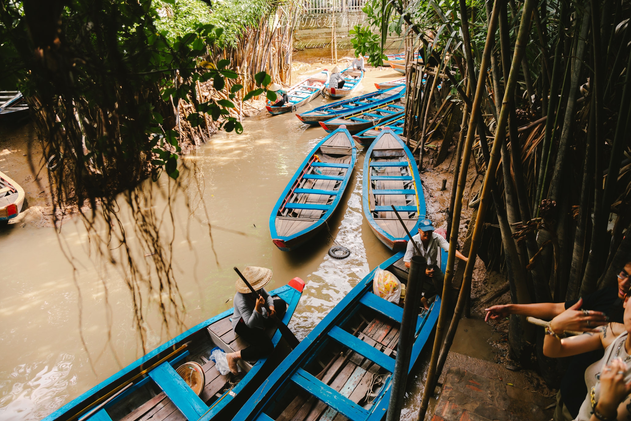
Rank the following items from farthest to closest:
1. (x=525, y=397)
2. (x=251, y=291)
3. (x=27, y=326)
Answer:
(x=27, y=326) > (x=251, y=291) > (x=525, y=397)

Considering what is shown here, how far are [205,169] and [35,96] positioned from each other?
23.3 ft

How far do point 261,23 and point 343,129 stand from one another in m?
5.97

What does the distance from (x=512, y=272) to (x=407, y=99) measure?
610 centimetres

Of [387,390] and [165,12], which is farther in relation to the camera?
[165,12]

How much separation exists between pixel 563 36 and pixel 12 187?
9.20m

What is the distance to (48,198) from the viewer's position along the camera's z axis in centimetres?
682

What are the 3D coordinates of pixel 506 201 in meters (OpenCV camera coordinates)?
(1.45, -0.07, 2.46)

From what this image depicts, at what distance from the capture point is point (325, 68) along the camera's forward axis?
20722 millimetres

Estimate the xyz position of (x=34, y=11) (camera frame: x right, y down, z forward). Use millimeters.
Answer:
(-997, -703, 1141)

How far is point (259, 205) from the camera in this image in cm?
730

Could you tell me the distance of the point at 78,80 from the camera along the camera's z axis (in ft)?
5.17

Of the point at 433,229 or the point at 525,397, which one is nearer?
the point at 525,397

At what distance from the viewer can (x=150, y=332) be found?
4439 mm

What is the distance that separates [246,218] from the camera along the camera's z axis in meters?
6.85

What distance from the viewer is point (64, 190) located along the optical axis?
2.47 metres

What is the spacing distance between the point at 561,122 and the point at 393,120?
8793 millimetres

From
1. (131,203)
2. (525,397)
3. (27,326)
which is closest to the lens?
(131,203)

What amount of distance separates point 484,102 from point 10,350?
264 inches

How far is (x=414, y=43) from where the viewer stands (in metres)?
6.15

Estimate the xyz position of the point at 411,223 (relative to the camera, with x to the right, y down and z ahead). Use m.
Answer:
(1.60, 0.21, 5.41)

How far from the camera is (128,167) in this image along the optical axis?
1898mm

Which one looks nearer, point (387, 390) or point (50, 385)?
point (387, 390)
